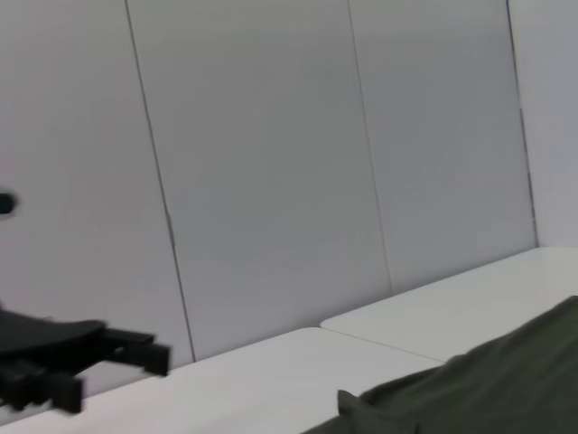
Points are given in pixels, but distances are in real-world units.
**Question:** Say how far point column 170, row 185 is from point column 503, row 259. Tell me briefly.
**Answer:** They're about 74.4 centimeters apart.

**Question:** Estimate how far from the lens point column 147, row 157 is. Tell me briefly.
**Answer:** It's 81.5 centimeters away.

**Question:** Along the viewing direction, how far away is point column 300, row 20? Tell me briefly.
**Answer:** The camera is 93.8 centimeters from point column 300, row 20.

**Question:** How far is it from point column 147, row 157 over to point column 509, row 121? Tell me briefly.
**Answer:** roughly 78.5 centimeters

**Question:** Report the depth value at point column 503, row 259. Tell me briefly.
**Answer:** Point column 503, row 259 sits about 118.8 centimeters away.

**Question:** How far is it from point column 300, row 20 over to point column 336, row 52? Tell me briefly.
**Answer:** Around 8.7 centimeters, point to point.

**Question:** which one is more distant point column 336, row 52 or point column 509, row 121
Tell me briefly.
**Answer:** point column 509, row 121

